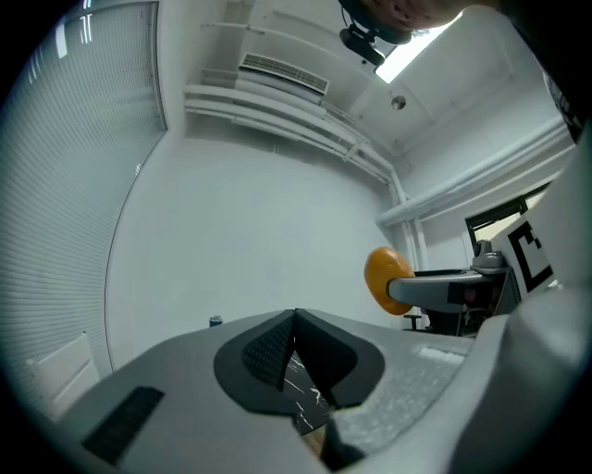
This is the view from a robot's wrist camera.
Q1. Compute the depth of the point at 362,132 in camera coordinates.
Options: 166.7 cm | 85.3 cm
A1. 166.7 cm

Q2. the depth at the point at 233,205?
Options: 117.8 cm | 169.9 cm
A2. 117.8 cm

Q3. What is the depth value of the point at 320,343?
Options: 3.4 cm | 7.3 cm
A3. 7.3 cm

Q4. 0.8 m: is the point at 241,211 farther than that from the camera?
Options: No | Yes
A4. Yes

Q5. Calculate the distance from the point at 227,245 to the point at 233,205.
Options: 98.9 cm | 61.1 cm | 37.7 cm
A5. 37.7 cm

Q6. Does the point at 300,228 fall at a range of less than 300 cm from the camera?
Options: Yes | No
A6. Yes

